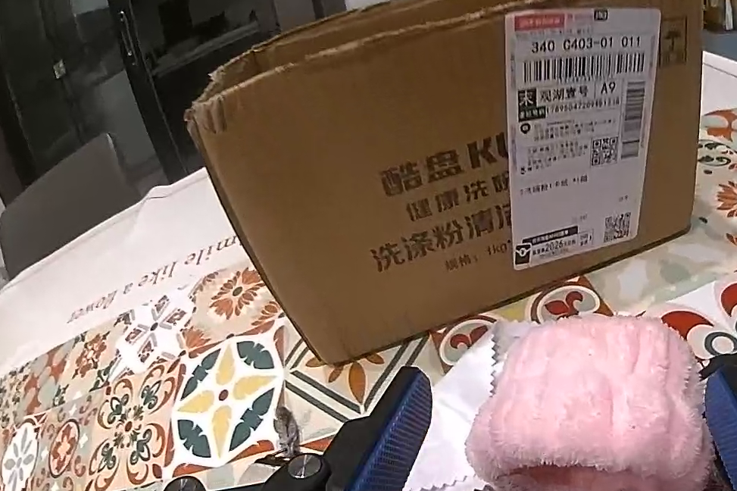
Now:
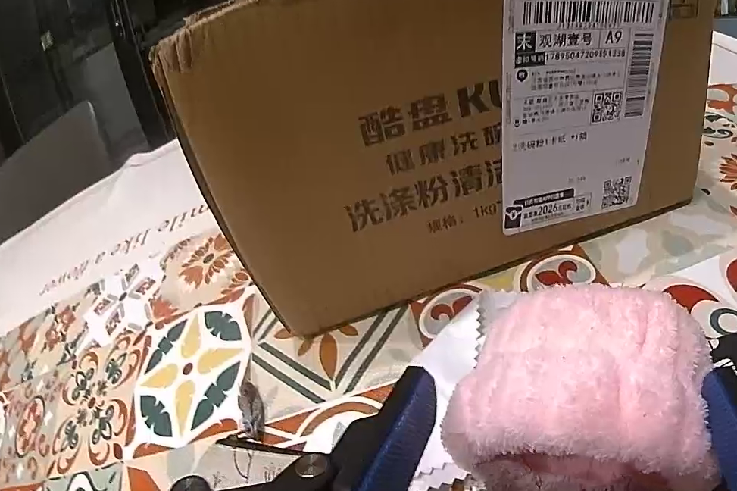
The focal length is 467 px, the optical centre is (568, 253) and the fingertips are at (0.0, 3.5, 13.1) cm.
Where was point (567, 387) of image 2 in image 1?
[566, 406]
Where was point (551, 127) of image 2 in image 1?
[554, 173]
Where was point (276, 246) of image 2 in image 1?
[308, 285]
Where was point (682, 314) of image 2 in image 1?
[673, 337]
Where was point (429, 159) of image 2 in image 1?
[444, 206]
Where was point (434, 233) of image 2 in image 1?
[451, 271]
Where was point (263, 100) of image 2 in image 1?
[294, 159]
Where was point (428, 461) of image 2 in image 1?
[448, 473]
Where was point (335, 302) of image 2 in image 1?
[361, 333]
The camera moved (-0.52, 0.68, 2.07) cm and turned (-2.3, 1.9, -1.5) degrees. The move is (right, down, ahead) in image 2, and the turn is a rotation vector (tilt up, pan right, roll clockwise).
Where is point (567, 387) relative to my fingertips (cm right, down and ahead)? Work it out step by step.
Match in image 1: (566, 406)
Lens distortion: small
With the camera's turn undone = (566, 406) rotated by (2.3, -1.9, 1.5) degrees = (547, 385)
Disparity in x = 547 - 567 = -20 px
Pixels from centre = 547 - 568 = -21 px
Depth = (focal length · move right - pixels from centre · move ahead) / disparity = (467 · (-0.52) - (-21) · 2.07) / (-20) = (-242.84 - (-43.47)) / (-20) = -199.37 / (-20) = 10.0 cm
Right of the camera = (x - centre x) · depth / focal length = (567 - 568) · 10.0 / 467 = 0.0 cm
Down from the camera = (y - centre y) · depth / focal length = (387 - 253) · 10.0 / 467 = 2.9 cm
From the fingertips = (right, down, depth) - fingertips = (0.0, 2.9, 10.0) - (0.0, 3.5, 13.1) = (0.0, -0.6, -3.1) cm
Would the fingertips close on that exact spot? maybe
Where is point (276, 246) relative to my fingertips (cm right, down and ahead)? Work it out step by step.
Match in image 1: (308, 285)
Lens distortion: too large to triangulate
Depth ≈ 15.9 cm
Right of the camera ≈ -11.5 cm
Down from the camera ≈ -0.3 cm
From the fingertips = (right, down, depth) - fingertips = (-11.5, -0.3, 15.9) - (0.0, 3.5, 13.1) = (-11.5, -3.8, 2.8) cm
Would the fingertips close on that exact spot? no
